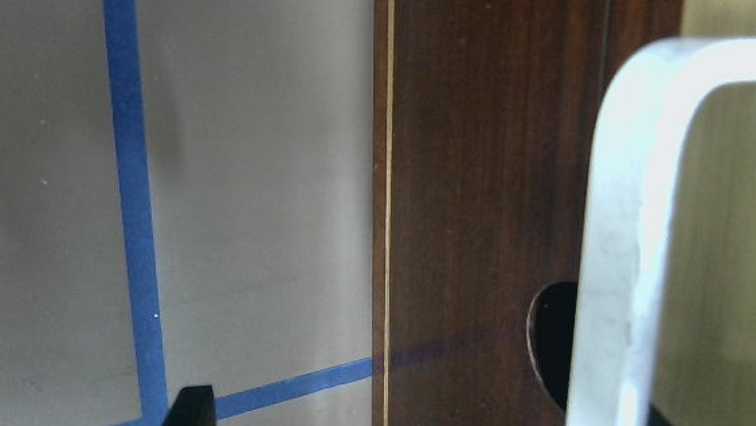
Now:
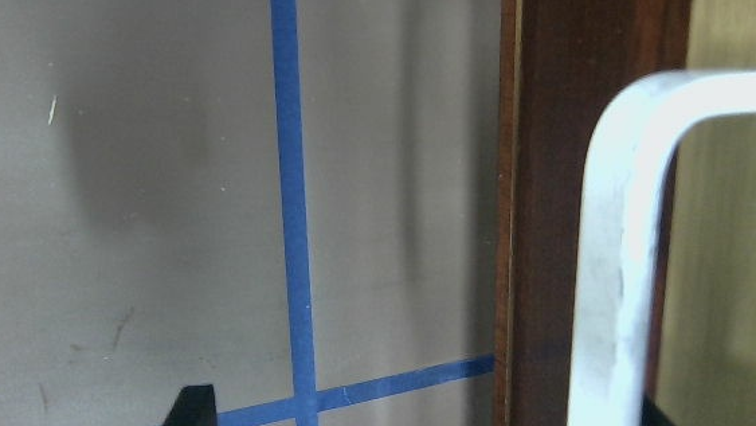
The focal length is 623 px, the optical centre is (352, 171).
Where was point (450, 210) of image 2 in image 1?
[321, 204]
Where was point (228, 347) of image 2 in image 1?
[59, 366]
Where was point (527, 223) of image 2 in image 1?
[401, 218]
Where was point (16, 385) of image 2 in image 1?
out of view
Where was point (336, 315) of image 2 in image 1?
[191, 323]
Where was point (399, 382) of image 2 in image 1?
[267, 394]
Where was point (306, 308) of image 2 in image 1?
[155, 317]
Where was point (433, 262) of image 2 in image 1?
[302, 262]
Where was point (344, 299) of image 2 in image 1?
[200, 305]
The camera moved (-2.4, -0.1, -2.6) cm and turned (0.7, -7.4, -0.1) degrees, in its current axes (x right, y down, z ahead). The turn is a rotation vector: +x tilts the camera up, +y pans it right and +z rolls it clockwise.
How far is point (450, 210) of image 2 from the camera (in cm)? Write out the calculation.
In image 1: (321, 204)
Lens distortion: small
Corrected for the turn = (321, 204) rotated by (-0.7, 7.4, 0.1) degrees = (402, 212)
Shift in x = 402 - 450 = -48 px
Pixels from centre = 402 - 352 = 50 px
Depth = (focal length * move right - pixels from centre * move ahead) / shift = (623 * (-2.4) - 50 * (-2.6)) / (-48) = (-1495.2 - (-130)) / (-48) = -1365.2 / (-48) = 28.4 cm
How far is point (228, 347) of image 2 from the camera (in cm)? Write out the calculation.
In image 1: (59, 366)
Lens distortion: small
Corrected for the turn = (59, 366) rotated by (-0.7, 7.4, 0.1) degrees = (151, 364)
Shift in x = 151 - 228 = -77 px
Pixels from centre = 151 - 352 = -201 px
Depth = (focal length * move right - pixels from centre * move ahead) / shift = (623 * (-2.4) - (-201) * (-2.6)) / (-77) = (-1495.2 - 522.6) / (-77) = -2017.8 / (-77) = 26.2 cm
